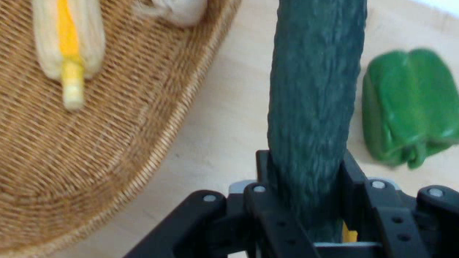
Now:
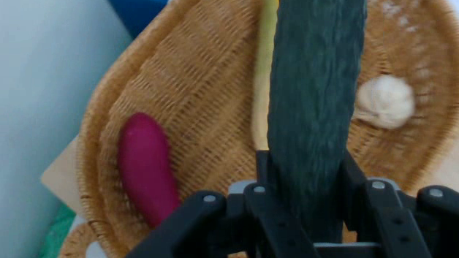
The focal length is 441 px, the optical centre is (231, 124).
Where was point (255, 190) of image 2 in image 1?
on the gripper
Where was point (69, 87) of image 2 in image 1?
out of view
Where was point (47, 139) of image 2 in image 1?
out of view
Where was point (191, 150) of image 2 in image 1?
out of view
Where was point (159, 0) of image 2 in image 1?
out of view
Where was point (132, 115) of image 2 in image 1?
out of view
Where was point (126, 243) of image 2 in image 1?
out of view
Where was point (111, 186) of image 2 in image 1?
out of view
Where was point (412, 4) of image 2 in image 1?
out of view
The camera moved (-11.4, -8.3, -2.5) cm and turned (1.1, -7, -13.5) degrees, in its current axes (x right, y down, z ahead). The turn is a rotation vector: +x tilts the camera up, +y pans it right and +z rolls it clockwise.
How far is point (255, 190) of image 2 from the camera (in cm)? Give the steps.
Same point in image 1: it moves with the camera, so can't triangulate
Estimated depth ≈ 14.4 cm
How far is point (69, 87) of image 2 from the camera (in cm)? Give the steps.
Same point in image 1: out of view, so can't triangulate
Estimated depth ≈ 67.9 cm
